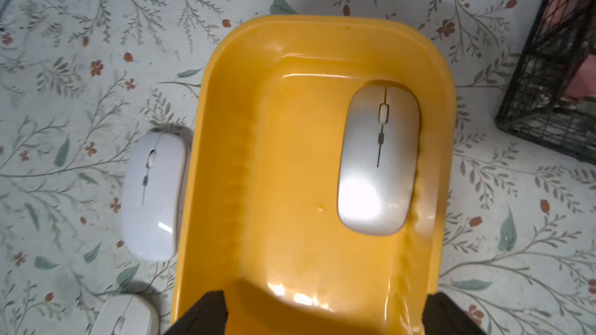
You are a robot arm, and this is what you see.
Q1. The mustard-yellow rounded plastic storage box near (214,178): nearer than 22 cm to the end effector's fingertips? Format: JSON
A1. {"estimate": true}

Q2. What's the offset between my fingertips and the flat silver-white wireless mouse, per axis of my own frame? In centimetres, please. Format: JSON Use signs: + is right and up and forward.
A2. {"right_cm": 3.7, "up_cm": 0.0, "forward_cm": 10.9}

